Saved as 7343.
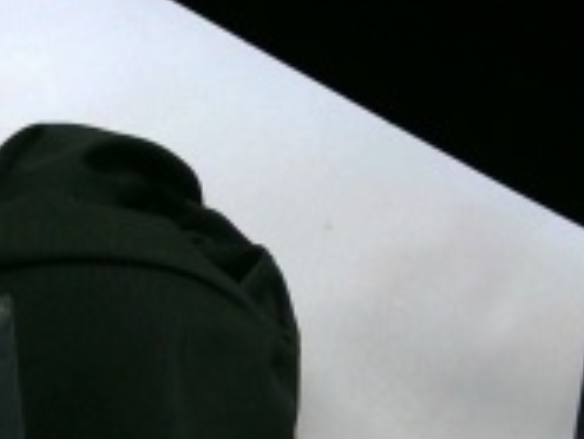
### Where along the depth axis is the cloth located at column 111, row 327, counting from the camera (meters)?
Around 0.164m

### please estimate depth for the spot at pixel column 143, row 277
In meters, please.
Around 0.173m

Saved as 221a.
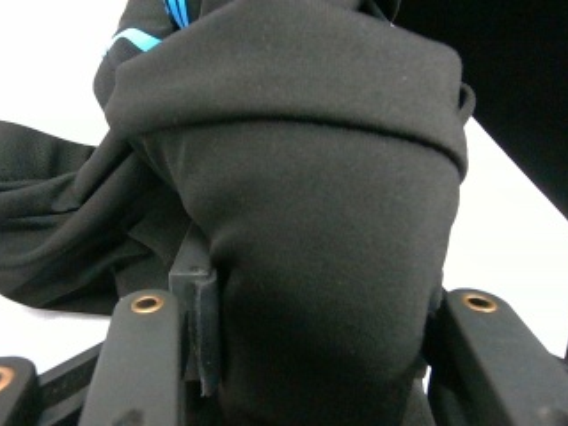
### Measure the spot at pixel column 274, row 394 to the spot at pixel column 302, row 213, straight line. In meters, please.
Around 0.036m

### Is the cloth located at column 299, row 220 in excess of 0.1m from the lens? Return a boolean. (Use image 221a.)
False

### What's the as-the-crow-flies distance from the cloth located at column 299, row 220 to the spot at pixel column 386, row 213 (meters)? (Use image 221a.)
Around 0.015m

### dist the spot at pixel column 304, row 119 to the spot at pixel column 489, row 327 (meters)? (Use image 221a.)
Around 0.048m

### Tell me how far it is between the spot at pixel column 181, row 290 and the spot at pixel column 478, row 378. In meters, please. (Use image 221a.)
Around 0.051m

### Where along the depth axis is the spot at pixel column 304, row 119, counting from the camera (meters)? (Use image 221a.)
Around 0.068m

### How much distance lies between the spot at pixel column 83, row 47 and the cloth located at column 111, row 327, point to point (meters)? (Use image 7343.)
Around 0.366m

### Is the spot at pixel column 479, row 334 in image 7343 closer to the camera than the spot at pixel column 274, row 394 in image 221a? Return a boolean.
False

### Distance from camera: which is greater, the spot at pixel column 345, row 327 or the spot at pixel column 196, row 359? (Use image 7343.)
The spot at pixel column 345, row 327

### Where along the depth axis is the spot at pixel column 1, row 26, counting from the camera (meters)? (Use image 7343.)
Around 0.479m

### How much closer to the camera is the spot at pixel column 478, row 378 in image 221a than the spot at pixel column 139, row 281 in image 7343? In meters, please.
0.114m

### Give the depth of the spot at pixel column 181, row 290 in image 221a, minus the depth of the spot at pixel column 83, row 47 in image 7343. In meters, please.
-0.418m

